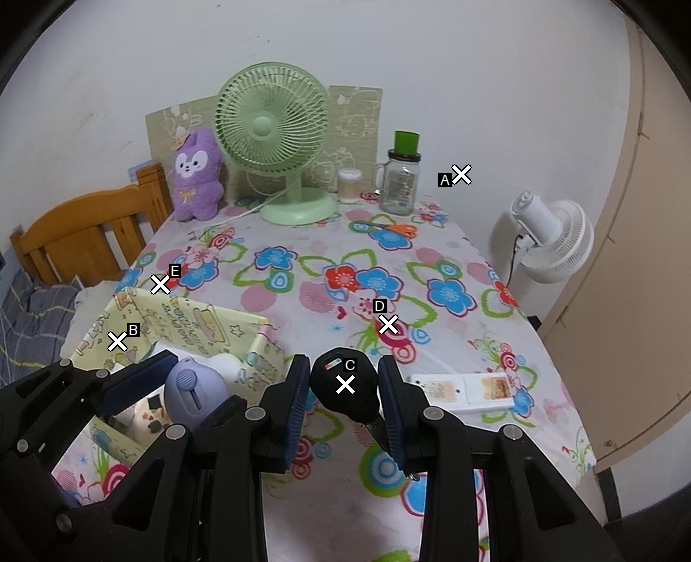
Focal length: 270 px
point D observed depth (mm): 337
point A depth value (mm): 654
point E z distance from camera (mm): 381
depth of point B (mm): 217
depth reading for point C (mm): 115
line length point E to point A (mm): 780
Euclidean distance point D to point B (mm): 335
